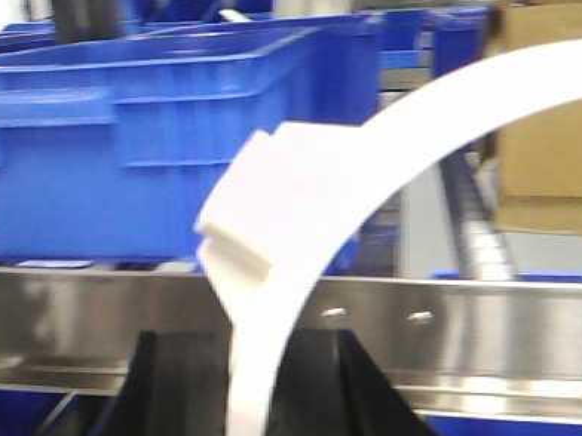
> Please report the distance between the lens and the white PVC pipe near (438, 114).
105 mm
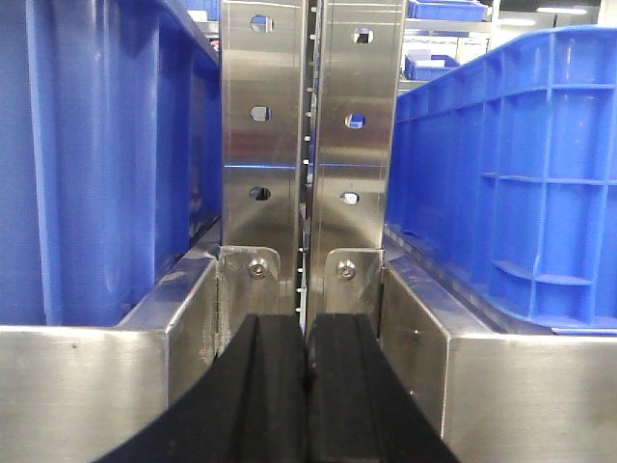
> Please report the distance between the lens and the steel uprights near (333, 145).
307 mm
